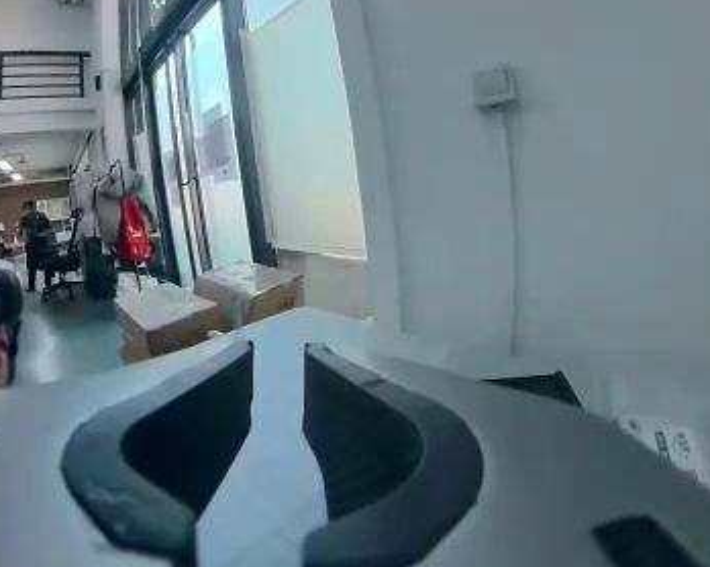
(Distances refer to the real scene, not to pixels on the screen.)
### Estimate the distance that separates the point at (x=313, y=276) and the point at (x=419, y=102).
~110.4 centimeters

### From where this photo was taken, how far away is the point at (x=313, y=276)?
~162.4 centimeters

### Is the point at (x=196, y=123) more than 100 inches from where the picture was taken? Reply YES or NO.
NO

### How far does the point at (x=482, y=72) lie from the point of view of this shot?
~55.7 centimeters

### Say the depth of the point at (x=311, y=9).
~103.3 centimeters

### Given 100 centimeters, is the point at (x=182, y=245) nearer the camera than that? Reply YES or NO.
NO

